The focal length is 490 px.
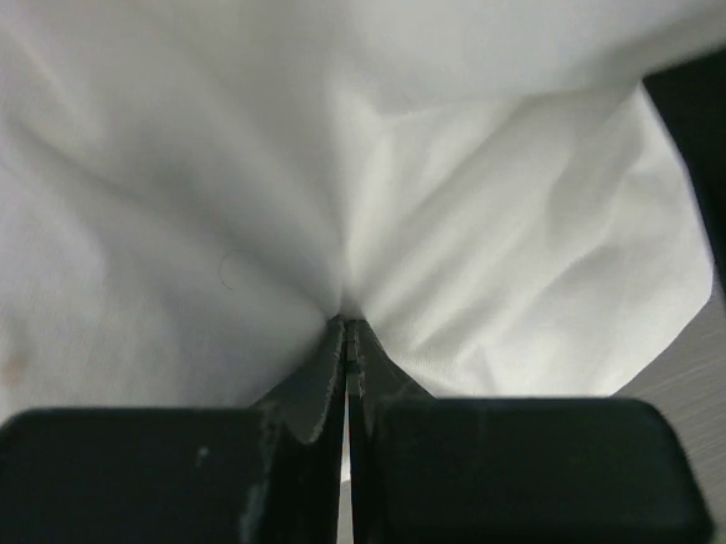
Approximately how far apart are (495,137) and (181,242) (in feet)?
0.301

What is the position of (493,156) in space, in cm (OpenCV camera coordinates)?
(3.8, -3.4, 14.3)

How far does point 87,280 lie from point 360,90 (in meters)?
0.081

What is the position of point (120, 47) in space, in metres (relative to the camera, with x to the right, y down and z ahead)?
(-0.051, -0.047, 0.100)

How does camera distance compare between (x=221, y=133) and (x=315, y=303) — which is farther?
(x=315, y=303)

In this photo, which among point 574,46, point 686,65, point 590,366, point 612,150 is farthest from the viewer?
point 590,366

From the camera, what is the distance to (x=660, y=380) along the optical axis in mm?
248

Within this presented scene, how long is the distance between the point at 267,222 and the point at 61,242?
0.048m

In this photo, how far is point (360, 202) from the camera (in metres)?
0.133

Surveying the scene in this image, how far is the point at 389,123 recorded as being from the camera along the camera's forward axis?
0.415 ft

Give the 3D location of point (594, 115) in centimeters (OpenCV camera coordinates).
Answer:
(7.2, -4.9, 15.0)

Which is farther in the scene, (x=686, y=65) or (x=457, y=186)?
(x=457, y=186)

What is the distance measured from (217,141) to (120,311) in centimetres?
5.0

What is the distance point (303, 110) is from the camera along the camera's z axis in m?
0.117

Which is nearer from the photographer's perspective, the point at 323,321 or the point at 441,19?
the point at 441,19

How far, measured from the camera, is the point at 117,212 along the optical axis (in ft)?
0.373

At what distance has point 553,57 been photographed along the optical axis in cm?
13.3

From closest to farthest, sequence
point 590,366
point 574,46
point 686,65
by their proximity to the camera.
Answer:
point 686,65 → point 574,46 → point 590,366

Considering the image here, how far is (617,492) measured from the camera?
31 millimetres

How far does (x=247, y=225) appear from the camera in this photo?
0.125 metres

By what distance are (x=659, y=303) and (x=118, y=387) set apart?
0.195 metres

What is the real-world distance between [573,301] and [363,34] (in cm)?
12.0

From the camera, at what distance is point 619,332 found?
192 mm
